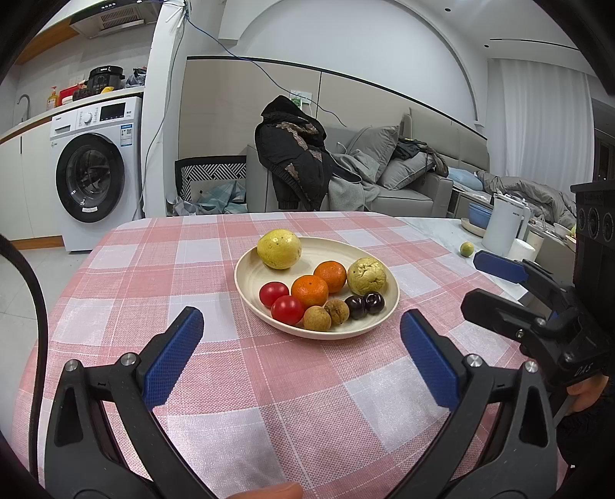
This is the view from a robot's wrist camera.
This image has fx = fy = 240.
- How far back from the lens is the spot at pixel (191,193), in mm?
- Maybe 1516 mm.
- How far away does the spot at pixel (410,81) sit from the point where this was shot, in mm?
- Looks like 1757 mm.
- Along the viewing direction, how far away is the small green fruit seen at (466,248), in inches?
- Somewhere near 24.3 in.
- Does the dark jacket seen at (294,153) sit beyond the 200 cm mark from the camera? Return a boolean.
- false
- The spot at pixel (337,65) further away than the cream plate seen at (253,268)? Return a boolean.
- true
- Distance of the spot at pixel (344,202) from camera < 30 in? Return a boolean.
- false
